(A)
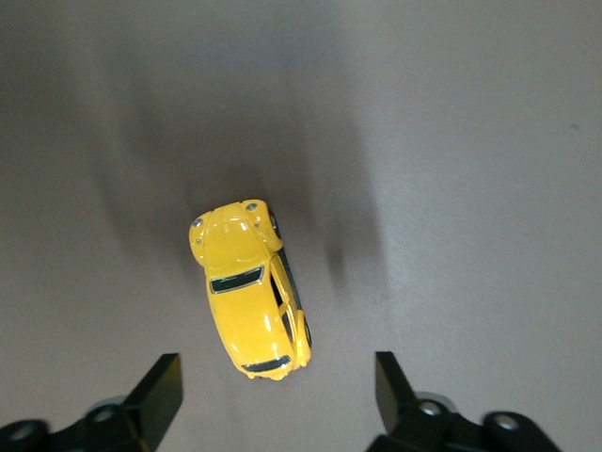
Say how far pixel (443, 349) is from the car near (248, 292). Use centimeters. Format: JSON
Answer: {"answer_cm": 13.0}
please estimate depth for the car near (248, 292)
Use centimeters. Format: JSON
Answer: {"answer_cm": 16.8}
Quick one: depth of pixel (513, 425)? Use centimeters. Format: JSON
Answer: {"answer_cm": 9.6}
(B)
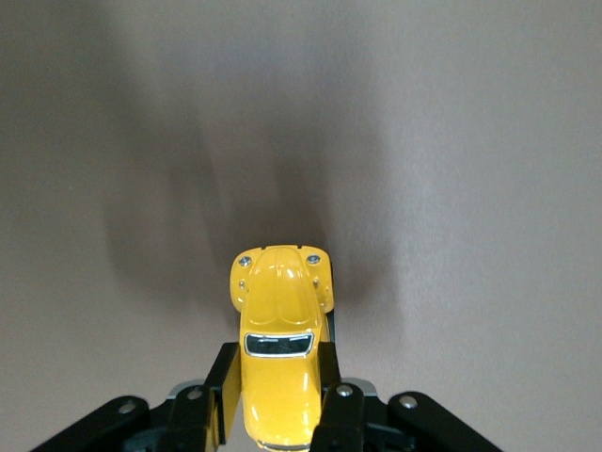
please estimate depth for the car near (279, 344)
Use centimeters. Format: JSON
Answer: {"answer_cm": 14.2}
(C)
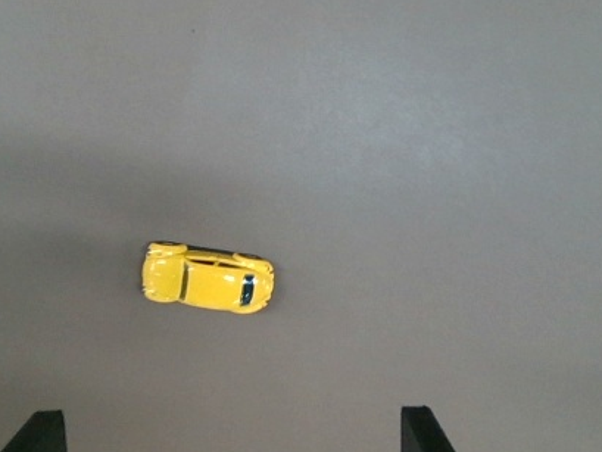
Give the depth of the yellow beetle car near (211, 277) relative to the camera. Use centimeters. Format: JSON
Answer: {"answer_cm": 43.1}
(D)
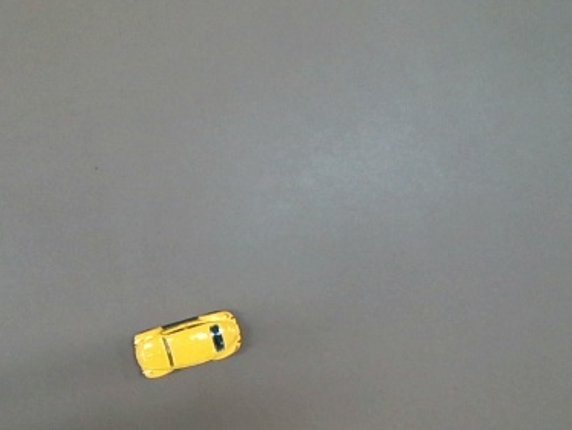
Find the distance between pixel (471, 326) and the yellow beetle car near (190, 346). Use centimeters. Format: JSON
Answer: {"answer_cm": 28.2}
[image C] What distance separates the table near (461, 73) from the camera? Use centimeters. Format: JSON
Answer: {"answer_cm": 46.2}
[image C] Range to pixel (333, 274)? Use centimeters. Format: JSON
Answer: {"answer_cm": 48.2}
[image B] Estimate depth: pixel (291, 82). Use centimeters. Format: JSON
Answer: {"answer_cm": 16.0}
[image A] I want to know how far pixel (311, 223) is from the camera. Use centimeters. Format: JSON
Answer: {"answer_cm": 20.9}
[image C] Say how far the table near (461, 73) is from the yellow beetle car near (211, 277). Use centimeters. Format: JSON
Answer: {"answer_cm": 25.8}
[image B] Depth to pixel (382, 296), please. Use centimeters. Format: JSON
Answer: {"answer_cm": 17.3}
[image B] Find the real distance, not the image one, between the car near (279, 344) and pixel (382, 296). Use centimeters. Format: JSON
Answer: {"answer_cm": 5.8}
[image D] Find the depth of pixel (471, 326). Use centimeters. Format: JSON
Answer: {"answer_cm": 59.7}
